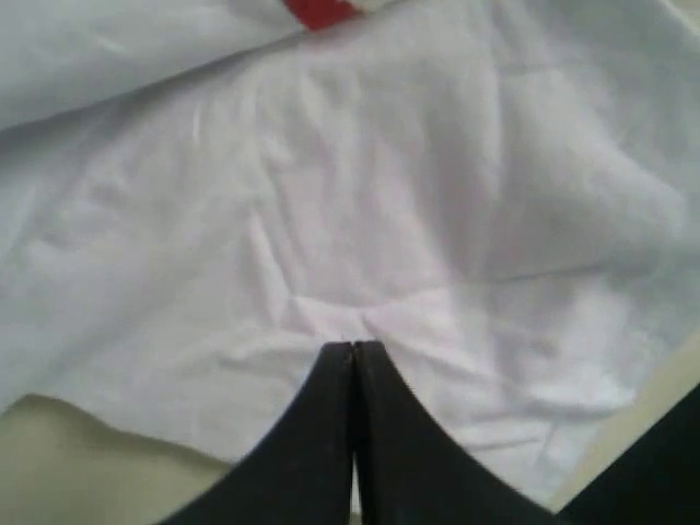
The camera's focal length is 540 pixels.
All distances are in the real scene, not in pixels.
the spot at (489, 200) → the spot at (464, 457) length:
112 mm
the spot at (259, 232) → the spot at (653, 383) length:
157 mm
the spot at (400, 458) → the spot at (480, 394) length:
120 mm
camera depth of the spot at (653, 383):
204 mm
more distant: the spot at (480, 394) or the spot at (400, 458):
the spot at (480, 394)
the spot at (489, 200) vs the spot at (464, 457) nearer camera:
the spot at (464, 457)
